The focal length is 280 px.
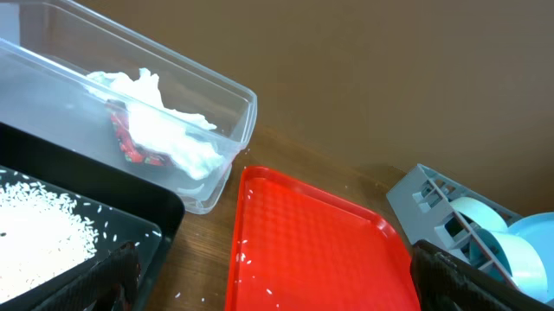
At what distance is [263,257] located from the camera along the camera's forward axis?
0.321 metres

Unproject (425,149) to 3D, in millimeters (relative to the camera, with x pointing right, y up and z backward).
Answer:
(349, 16, -661)

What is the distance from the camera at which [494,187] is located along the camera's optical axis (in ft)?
2.368

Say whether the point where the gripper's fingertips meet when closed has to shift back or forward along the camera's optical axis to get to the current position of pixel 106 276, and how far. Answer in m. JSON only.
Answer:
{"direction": "back", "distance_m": 0.018}

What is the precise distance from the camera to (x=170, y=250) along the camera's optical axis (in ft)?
0.903

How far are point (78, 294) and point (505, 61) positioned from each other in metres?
0.739

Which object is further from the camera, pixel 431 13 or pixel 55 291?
pixel 431 13

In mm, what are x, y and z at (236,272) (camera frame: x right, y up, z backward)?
(-42, -119, -288)

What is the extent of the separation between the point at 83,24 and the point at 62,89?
189 millimetres

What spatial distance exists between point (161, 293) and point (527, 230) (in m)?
0.686

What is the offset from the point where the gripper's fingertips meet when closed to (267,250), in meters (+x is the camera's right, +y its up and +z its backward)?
(-0.011, -0.078, -0.237)

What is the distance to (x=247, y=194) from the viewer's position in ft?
1.302

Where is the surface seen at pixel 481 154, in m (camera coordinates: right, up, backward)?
(0.491, 0.006, -0.669)

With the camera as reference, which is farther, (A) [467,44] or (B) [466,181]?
(B) [466,181]

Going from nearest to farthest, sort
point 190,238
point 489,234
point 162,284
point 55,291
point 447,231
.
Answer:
point 55,291, point 162,284, point 190,238, point 489,234, point 447,231

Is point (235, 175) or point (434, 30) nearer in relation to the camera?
point (235, 175)

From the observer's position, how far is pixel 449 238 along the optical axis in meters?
0.460

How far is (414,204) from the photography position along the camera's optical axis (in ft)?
1.822

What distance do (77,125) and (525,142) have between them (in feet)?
2.848

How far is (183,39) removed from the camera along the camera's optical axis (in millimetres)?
531

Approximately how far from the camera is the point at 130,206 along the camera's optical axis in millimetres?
278

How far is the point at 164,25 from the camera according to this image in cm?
51.8

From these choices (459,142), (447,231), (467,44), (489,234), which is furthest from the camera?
(459,142)

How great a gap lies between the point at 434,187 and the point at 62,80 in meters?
0.583

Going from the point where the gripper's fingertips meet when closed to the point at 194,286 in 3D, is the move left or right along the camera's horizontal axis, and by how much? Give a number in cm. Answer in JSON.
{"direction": "left", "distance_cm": 7.6}

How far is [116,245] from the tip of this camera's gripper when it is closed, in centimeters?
21.5

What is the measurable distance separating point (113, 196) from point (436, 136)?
0.650 m
